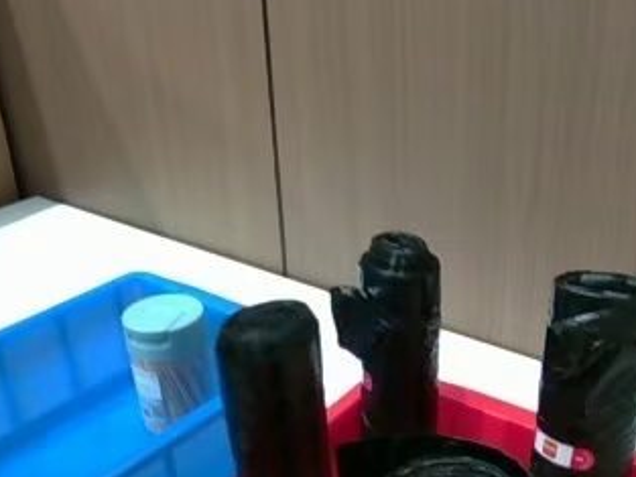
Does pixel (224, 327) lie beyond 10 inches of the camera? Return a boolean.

true

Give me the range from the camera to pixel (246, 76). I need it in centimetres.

approx. 67.3 centimetres

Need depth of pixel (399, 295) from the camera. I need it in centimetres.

approx. 37.2 centimetres

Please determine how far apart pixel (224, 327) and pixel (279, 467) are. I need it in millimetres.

approx. 61 millimetres

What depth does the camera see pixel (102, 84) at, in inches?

approx. 31.3 inches

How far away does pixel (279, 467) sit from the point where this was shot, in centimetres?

approx. 31.6 centimetres

